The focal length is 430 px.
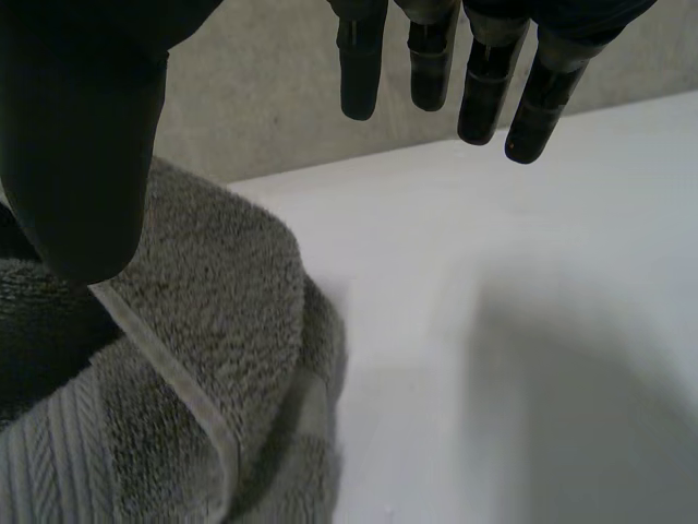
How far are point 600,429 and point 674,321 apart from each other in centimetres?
10.9

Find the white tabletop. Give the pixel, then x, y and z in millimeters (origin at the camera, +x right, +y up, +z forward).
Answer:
(524, 326), at (145, -55, 346)

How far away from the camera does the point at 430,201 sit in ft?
1.787

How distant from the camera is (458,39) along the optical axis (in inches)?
24.53

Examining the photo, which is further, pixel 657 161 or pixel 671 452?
pixel 657 161

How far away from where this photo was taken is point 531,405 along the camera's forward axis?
0.961 ft

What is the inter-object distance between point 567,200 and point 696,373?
0.229 meters

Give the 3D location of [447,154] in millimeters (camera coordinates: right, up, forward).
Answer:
(154, 156, 646)

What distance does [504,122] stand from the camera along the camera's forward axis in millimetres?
654

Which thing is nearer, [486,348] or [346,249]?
[486,348]

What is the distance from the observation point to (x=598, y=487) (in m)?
0.243

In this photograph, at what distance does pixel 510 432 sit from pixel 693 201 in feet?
0.977

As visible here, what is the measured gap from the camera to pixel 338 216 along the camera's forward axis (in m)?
0.591

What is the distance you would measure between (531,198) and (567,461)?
304 millimetres

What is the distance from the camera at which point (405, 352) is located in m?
0.366

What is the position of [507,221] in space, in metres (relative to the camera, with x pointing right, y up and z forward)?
(0.175, 0.040, 0.463)

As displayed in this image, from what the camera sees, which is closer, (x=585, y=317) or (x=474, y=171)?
(x=585, y=317)

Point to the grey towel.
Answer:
(208, 317)

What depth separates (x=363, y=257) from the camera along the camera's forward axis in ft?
1.611
